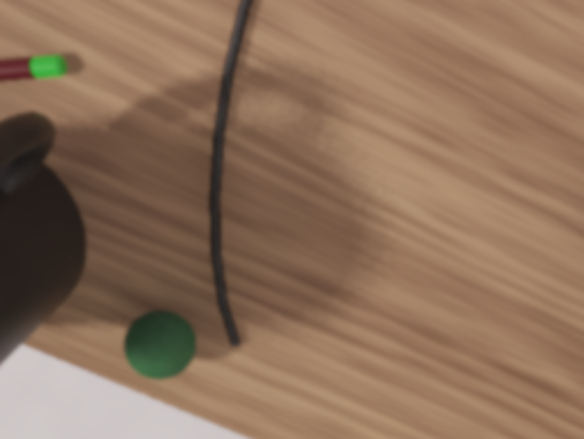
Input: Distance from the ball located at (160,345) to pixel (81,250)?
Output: about 0.045 meters
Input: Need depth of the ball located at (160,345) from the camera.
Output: about 0.324 meters
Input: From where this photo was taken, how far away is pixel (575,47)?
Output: about 0.289 meters
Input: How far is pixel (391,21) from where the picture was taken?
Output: about 0.297 meters
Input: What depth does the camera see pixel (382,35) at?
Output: about 0.299 meters
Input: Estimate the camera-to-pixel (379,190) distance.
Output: about 0.317 meters
